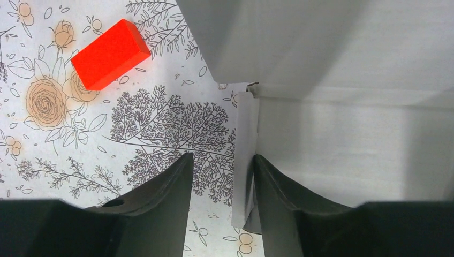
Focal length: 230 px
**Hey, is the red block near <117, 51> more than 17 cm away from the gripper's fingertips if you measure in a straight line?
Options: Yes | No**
No

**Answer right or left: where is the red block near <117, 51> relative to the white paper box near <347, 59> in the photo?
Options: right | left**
left

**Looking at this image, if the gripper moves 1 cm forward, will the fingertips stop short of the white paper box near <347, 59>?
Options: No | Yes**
Yes

